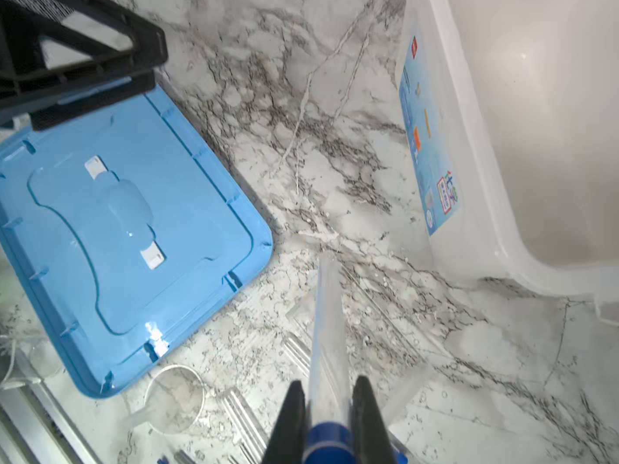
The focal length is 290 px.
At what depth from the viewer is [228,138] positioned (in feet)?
1.267

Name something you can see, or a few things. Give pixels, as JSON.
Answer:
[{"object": "clear blue-capped tube", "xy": [325, 324]}]

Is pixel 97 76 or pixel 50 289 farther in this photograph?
pixel 50 289

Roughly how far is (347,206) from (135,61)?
0.823 feet

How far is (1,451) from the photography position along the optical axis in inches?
12.11

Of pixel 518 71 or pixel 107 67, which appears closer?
pixel 107 67

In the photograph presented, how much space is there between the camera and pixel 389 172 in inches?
14.18

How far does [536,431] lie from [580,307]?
0.131 m

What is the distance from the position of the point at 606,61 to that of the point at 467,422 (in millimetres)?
371

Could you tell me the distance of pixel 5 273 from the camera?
356 millimetres

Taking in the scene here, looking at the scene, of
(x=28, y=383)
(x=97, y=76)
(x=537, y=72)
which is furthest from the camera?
(x=537, y=72)

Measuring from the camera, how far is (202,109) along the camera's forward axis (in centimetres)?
39.9

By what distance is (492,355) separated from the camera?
30.1cm

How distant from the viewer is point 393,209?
0.348m

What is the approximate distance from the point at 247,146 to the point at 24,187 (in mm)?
278

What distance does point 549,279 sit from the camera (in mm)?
150

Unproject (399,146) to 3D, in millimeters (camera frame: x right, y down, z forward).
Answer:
(115, -103, 369)

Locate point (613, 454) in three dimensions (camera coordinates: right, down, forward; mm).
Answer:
(294, 201, 272)
